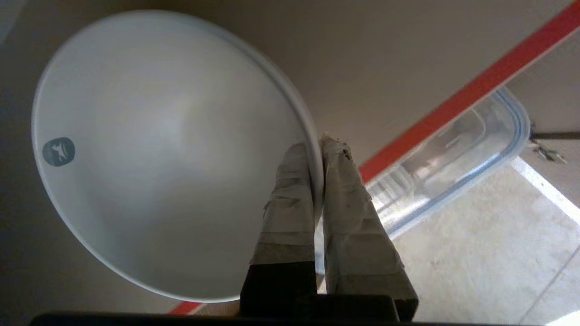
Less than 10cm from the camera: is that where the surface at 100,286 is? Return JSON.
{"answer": false}
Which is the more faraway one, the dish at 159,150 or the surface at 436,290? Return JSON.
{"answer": "surface at 436,290"}
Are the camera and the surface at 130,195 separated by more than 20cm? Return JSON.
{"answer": false}
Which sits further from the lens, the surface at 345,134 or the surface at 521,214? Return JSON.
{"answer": "surface at 521,214"}
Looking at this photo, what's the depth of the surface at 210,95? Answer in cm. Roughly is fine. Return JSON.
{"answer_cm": 15}
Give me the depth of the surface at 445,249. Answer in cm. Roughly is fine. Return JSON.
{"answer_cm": 60}
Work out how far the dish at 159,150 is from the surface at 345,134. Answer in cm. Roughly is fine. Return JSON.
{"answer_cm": 10}
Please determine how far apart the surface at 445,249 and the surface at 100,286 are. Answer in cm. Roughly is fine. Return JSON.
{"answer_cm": 61}
